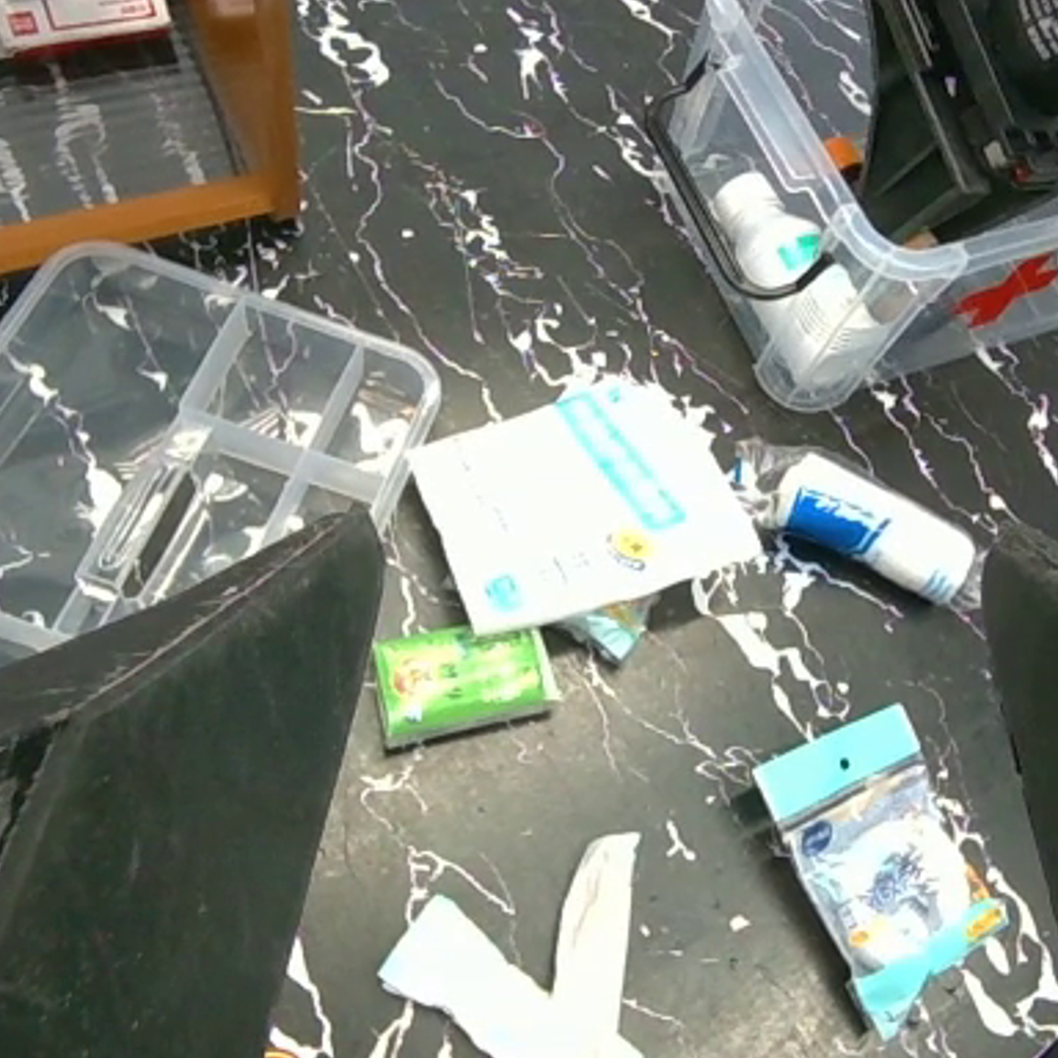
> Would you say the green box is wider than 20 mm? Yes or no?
Yes
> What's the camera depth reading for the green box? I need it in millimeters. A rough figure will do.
375
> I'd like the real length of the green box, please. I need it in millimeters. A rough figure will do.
58
